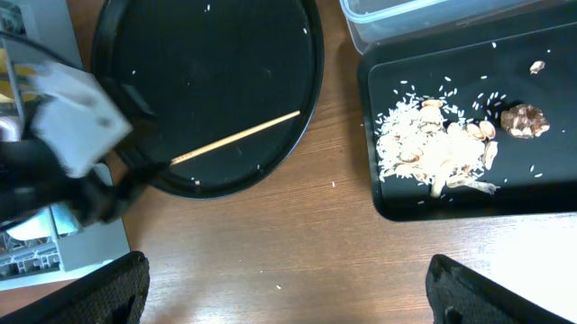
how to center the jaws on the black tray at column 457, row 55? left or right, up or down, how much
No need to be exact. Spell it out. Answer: Seven inches right; two inches up
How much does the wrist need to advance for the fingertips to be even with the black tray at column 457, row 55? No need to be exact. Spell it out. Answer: Ten inches
